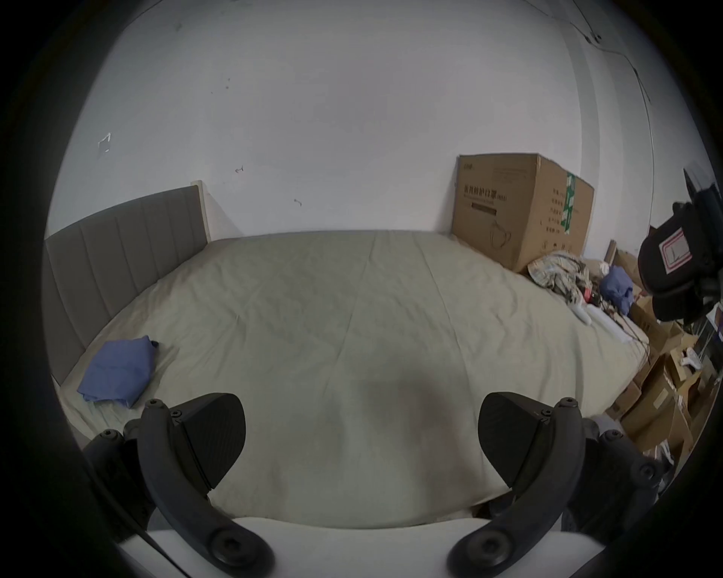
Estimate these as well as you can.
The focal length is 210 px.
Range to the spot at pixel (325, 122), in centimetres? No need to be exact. The spot at pixel (325, 122) sits about 87 centimetres away.
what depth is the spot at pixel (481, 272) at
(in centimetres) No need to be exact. Maybe 70 centimetres.
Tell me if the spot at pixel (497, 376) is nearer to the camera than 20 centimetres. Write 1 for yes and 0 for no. 0
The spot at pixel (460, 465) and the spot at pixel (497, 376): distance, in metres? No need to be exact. It's about 0.18 metres.
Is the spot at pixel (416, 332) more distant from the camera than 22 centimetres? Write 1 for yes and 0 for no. 1
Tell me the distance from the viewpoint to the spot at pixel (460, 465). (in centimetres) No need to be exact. Around 19 centimetres.
